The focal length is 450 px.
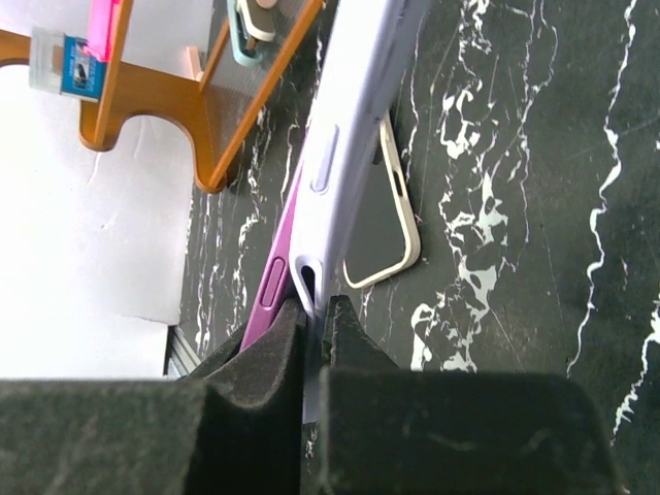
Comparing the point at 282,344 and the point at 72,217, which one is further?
the point at 72,217

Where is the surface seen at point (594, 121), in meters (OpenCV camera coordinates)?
(0.119, -0.057, 0.197)

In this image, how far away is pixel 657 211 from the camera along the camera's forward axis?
0.572 ft

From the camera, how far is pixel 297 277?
123 mm

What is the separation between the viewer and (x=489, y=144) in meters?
0.25

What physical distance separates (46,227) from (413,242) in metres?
0.62

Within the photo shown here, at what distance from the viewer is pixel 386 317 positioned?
312 mm

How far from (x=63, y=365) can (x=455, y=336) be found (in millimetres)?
692

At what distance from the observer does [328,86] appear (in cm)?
11.3

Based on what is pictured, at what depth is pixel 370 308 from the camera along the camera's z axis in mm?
328

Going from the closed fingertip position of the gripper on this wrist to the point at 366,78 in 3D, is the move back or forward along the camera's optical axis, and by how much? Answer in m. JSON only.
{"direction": "back", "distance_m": 0.042}

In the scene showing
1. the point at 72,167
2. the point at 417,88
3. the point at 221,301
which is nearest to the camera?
the point at 417,88

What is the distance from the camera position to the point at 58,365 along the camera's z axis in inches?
28.13

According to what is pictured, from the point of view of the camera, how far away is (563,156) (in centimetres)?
20.9

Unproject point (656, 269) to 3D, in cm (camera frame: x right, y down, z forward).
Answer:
(13.1, 0.9, 17.3)

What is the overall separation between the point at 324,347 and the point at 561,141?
171mm

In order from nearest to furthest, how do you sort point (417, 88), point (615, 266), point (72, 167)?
point (615, 266), point (417, 88), point (72, 167)

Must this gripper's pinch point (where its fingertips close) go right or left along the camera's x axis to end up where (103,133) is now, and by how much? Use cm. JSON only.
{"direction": "left", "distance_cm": 25.5}

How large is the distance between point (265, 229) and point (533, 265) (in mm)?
326

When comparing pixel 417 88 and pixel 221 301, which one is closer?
pixel 417 88

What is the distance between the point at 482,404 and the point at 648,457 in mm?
195

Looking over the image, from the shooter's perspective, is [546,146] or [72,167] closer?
[546,146]

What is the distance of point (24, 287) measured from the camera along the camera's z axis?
0.67m

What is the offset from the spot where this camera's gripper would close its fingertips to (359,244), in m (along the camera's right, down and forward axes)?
(0.025, -0.021, 0.183)

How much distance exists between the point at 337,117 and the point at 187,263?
688mm

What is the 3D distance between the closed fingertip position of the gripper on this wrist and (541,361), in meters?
0.13

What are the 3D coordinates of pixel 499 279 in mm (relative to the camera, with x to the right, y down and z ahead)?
(91, 17, 235)
